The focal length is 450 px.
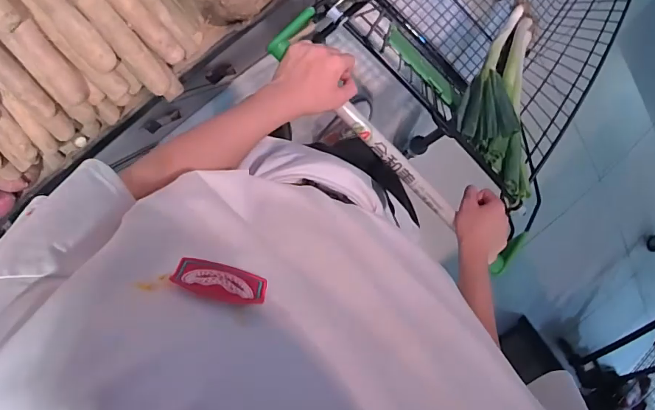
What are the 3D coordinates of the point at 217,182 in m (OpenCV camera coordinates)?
(-0.101, -0.020, 0.411)

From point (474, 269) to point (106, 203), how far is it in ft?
1.682

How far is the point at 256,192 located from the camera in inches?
16.78

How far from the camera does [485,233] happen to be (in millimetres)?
676

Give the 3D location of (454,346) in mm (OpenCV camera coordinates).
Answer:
(94, 108, 317)

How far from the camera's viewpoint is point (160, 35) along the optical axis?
1.792ft

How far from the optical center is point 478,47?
1.135 metres

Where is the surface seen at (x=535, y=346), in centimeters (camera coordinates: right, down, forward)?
(104.7, 75.3, 204.1)

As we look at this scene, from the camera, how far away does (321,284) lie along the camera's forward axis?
1.073ft

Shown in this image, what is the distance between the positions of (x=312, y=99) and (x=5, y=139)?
45.4 cm

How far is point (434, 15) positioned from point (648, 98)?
135.6cm

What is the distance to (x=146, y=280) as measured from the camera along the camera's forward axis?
0.246 m

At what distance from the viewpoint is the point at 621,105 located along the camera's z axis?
5.597 ft

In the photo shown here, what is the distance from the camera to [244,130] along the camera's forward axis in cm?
52.6

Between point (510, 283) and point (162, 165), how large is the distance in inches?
68.34

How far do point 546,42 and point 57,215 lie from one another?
115.1cm

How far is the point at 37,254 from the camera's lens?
23.1 cm

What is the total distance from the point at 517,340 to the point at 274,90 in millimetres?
1991
